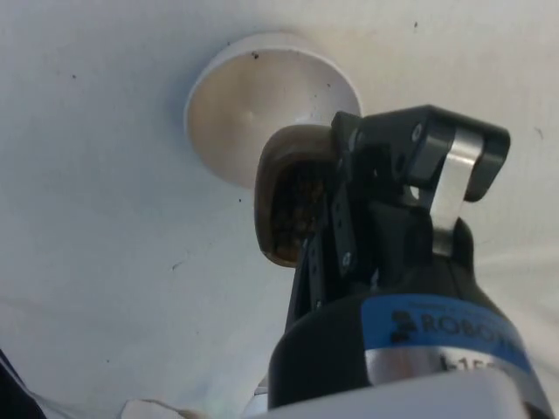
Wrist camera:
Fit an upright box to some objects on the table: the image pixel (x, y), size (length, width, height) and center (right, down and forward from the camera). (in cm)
white bowl: [258, 85]; [11.0, 9.7, 5.8]; [-1.1, -7.8, 36.6] cm

